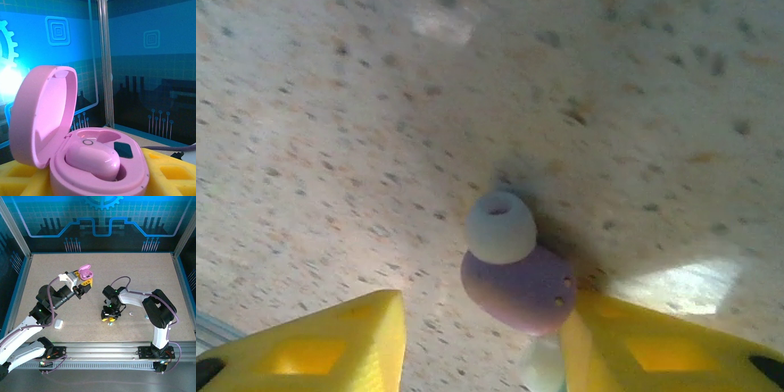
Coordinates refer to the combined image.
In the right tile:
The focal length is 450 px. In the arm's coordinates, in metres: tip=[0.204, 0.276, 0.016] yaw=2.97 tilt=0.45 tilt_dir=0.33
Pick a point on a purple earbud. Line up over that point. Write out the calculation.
Purple earbud: at (517, 288)
Where the gripper would land: (494, 283)
Gap right in the picture ≈ 0.008 m
Gap up in the picture ≈ 0.019 m
Picture right, in the arm's axes = (cos(yaw), sin(yaw)) = (cos(2.97), sin(2.97)) = (-0.985, 0.171)
Picture up, in the arm's axes = (-sin(yaw), cos(yaw)) = (-0.171, -0.985)
Move = gap right · picture right + gap up · picture up = 0.008 · (-0.985, 0.171) + 0.019 · (-0.171, -0.985) = (-0.011, -0.017) m
Target = tip + move = (0.204, 0.276) + (-0.011, -0.017) = (0.193, 0.259) m
Distance to move = √((-0.011)² + (-0.017)²) = 0.02025 m
Lined up to begin with (within 0.02 m)? 0.02025 ≥ 0.02, so no
